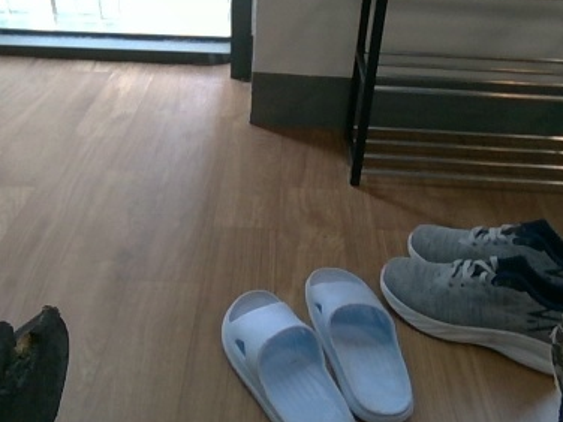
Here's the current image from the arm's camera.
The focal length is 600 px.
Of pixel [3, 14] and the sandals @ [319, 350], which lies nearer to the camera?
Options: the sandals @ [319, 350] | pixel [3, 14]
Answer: the sandals @ [319, 350]
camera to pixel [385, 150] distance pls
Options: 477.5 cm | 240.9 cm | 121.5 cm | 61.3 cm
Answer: 121.5 cm
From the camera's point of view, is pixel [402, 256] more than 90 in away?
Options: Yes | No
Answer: No
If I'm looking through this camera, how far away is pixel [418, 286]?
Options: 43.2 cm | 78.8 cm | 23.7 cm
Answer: 78.8 cm
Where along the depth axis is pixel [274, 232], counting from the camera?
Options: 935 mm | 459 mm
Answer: 935 mm
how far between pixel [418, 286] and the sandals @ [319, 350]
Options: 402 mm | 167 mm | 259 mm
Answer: 167 mm
